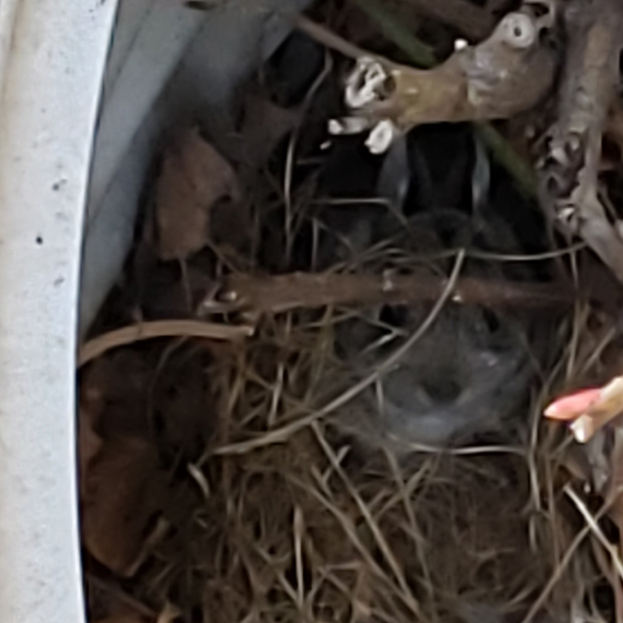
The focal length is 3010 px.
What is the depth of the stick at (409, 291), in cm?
113.2
